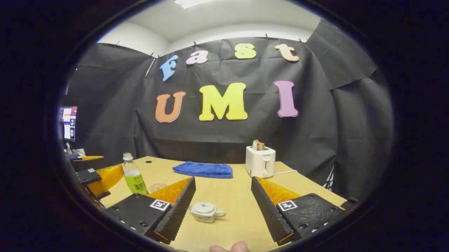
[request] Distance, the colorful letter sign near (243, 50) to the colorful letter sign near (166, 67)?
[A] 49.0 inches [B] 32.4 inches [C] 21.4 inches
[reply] [B] 32.4 inches
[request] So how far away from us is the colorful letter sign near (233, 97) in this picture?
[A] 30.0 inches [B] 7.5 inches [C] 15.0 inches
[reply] [A] 30.0 inches
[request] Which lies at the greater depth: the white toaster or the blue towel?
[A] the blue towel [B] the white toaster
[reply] [A] the blue towel
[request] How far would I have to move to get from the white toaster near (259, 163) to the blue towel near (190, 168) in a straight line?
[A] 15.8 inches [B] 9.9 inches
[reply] [A] 15.8 inches
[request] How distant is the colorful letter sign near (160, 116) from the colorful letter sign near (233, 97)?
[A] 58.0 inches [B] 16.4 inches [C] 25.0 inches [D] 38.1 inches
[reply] [C] 25.0 inches
